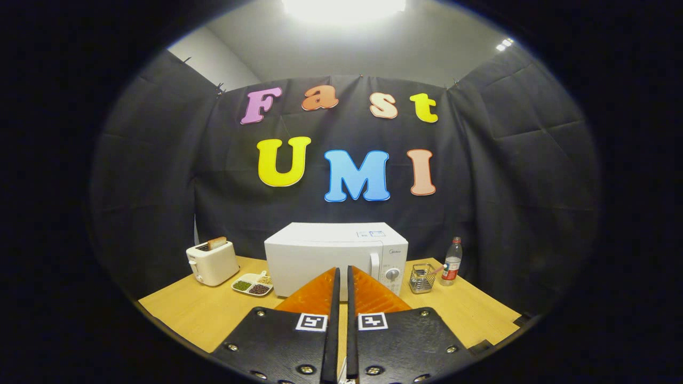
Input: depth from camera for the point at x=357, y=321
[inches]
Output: roughly 2.6 inches
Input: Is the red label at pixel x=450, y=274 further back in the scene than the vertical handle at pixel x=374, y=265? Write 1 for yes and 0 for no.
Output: 1
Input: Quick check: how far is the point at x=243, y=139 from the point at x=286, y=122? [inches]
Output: roughly 11.2 inches
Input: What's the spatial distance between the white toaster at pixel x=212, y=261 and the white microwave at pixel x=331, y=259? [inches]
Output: roughly 17.4 inches
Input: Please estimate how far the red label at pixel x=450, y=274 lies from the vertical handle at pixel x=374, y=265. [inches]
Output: roughly 12.4 inches
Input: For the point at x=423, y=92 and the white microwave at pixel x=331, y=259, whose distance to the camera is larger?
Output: the point at x=423, y=92
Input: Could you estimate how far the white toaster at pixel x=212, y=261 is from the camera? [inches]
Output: roughly 17.5 inches
